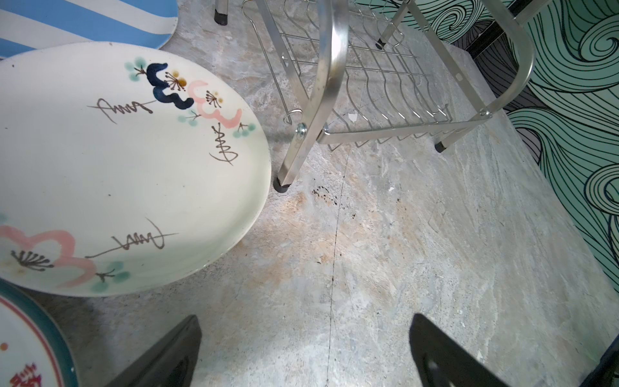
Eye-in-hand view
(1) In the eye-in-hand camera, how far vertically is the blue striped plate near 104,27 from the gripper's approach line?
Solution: Up 13.2 cm
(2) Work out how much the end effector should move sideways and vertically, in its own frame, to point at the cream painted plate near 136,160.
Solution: Left 13.3 cm; up 3.5 cm
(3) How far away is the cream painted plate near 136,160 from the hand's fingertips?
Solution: 17.6 cm
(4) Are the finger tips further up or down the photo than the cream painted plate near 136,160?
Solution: Down
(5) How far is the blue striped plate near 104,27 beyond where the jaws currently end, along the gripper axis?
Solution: 19.6 cm
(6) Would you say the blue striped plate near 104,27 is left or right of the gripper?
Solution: Left
